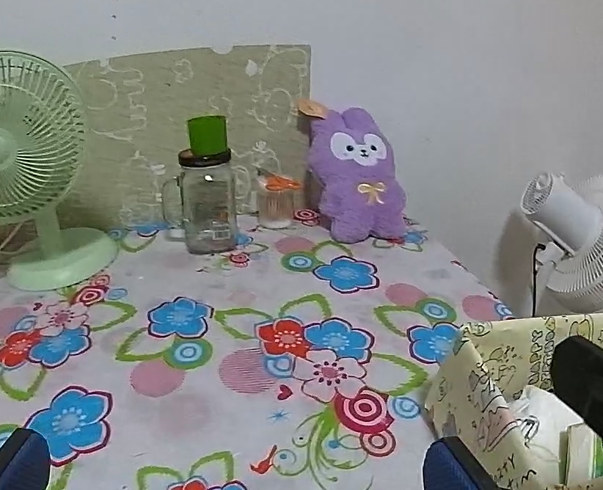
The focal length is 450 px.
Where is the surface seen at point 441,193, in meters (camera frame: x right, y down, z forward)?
(0.273, -0.104, 0.849)

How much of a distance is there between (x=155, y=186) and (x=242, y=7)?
1.057ft

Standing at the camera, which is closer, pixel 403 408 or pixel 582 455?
pixel 582 455

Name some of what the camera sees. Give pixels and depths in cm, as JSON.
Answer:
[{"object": "green lid", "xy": [207, 136], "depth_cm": 56.7}, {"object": "purple plush rabbit", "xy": [358, 184], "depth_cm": 65.3}, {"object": "flowered table", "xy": [171, 400], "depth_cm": 36.5}, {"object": "pale yellow fabric box", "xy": [479, 378], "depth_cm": 26.8}, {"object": "green desk fan", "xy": [2, 151], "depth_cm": 40.5}, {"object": "small orange-lidded jar", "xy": [277, 202], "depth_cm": 68.4}]

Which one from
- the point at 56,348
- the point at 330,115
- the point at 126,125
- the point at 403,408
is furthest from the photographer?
the point at 330,115

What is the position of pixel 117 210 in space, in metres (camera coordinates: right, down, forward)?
(-0.301, -0.063, 0.702)

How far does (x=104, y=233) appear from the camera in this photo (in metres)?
0.645

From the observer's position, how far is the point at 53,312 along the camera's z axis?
1.585ft

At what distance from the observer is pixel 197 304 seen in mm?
505

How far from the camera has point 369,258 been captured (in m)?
0.618

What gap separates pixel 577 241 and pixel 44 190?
0.870 meters

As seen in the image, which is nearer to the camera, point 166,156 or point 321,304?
point 321,304

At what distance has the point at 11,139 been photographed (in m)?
0.406

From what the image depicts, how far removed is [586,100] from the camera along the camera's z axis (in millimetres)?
846

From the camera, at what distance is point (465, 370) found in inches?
11.43

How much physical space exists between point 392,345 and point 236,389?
16.5 cm

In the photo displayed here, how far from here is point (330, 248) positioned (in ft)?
2.109

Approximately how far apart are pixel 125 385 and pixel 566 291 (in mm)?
773
